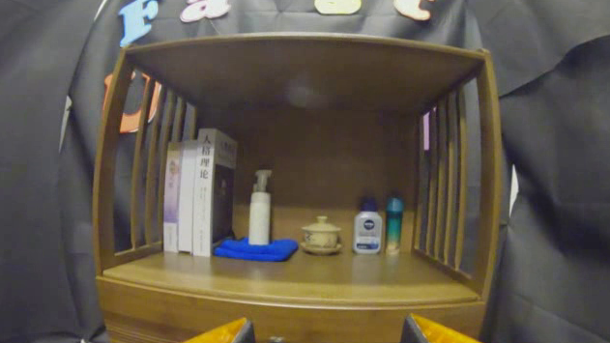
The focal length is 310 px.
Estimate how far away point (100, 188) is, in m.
0.342
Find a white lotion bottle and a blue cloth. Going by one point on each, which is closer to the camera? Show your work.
White lotion bottle: at (258, 208), depth ≈ 65.1 cm
Blue cloth: at (232, 249), depth ≈ 55.5 cm
Compare the depths: 55.5 < 65.1
Answer: blue cloth
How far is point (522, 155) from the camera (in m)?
0.869
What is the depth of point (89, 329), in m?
0.824
